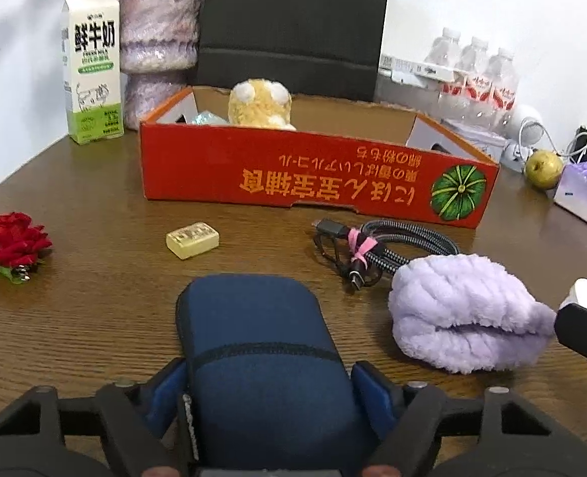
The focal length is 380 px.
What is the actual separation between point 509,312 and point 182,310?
16.1cm

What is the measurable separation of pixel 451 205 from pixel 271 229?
17.2cm

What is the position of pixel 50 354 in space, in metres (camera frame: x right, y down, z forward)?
(-0.125, 0.058, 0.158)

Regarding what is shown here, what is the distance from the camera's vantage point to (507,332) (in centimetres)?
17.3

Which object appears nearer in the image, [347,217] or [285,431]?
[285,431]

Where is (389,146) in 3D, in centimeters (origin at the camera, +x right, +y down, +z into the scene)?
(7.9, -7.7, 29.9)

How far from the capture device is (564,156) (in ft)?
2.117

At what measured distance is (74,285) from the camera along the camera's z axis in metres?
0.206

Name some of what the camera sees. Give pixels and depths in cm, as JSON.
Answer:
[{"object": "small yellow block", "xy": [192, 239], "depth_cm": 24.6}, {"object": "yellow plush toy", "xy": [259, 104], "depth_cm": 33.1}, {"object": "dark blue pouch", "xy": [253, 341], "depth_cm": 14.0}]

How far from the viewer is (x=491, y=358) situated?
0.168m

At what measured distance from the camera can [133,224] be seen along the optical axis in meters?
0.278

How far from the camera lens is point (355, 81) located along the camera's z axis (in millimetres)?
498

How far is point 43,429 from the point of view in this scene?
64 millimetres

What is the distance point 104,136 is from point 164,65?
5.11 inches

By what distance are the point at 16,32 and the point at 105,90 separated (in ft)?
1.043

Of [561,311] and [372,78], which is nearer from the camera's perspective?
[561,311]

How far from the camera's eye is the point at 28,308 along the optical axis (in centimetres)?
18.2

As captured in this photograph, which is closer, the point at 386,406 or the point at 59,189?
the point at 386,406
